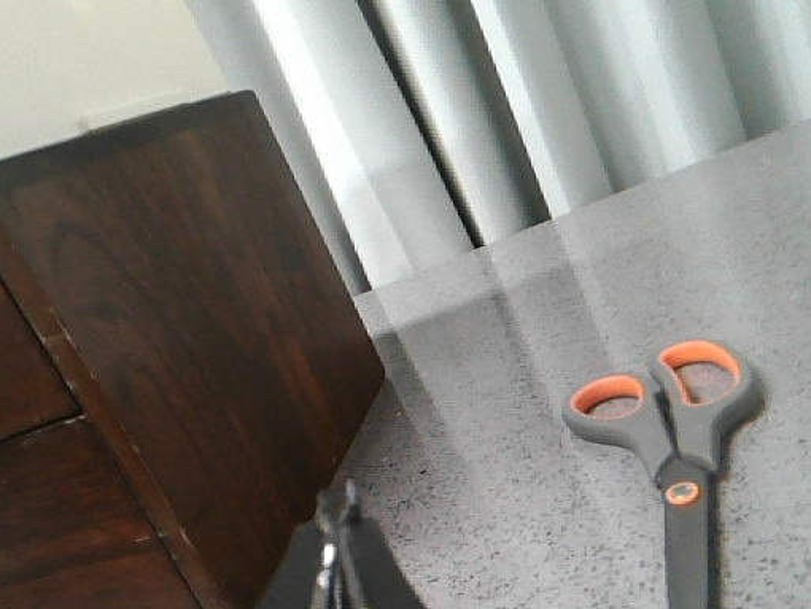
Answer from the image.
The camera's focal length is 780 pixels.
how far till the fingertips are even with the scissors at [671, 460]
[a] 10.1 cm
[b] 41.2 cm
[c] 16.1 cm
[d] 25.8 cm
[c]

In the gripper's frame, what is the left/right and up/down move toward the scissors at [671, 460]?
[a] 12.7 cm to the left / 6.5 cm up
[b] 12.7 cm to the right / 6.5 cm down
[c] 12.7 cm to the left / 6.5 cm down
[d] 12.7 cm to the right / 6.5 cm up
[b]

